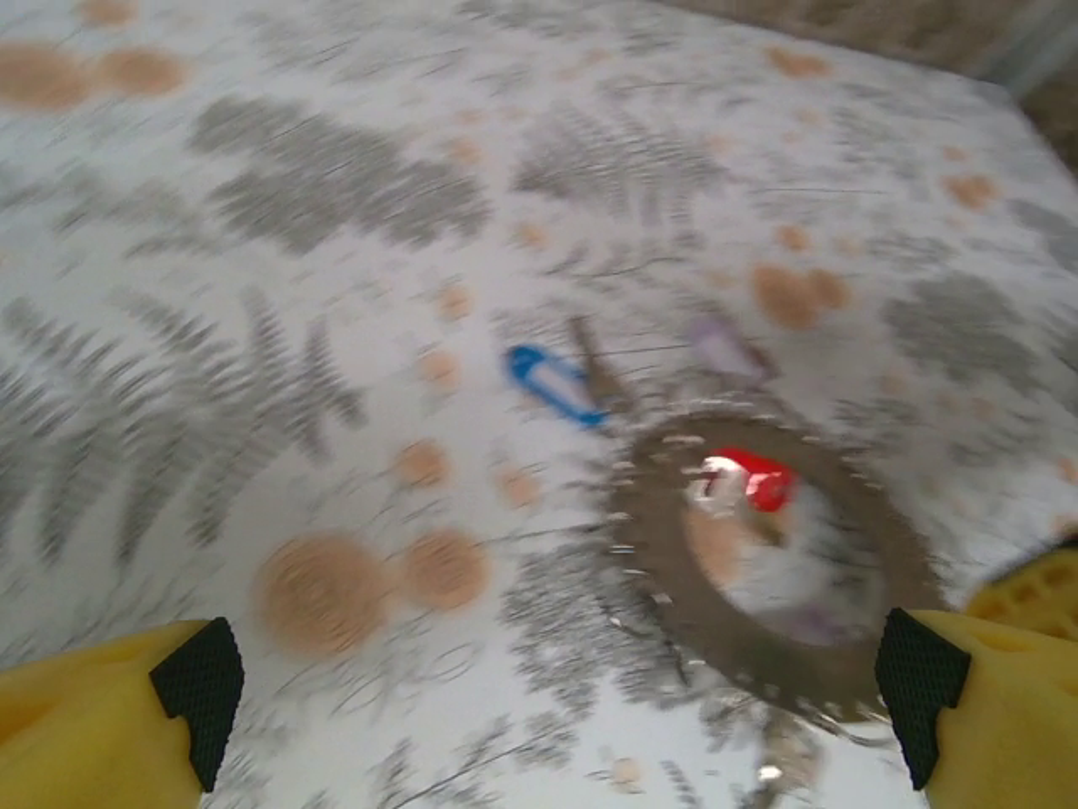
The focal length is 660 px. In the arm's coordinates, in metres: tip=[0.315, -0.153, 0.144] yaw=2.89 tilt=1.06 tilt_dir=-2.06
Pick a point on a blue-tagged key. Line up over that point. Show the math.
Blue-tagged key: at (555, 381)
Where the gripper would land: (392, 737)
Offset right in the picture ≈ 0.054 m
Offset up in the picture ≈ 0.140 m
Picture right, in the arm's axes = (cos(yaw), sin(yaw)) = (cos(2.89), sin(2.89)) = (-0.969, 0.249)
Picture up, in the arm's axes = (-sin(yaw), cos(yaw)) = (-0.249, -0.969)
Move = offset right × picture right + offset up × picture up = 0.054 × (-0.969, 0.249) + 0.140 × (-0.249, -0.969) = (-0.087, -0.122) m
Goal = tip + move = (0.315, -0.153) + (-0.087, -0.122) = (0.228, -0.275) m
Length of the move = √((-0.087)² + (-0.122)²) = 0.150 m
Lined up already (within 0.02 m)? 0.150 ≥ 0.02, so no
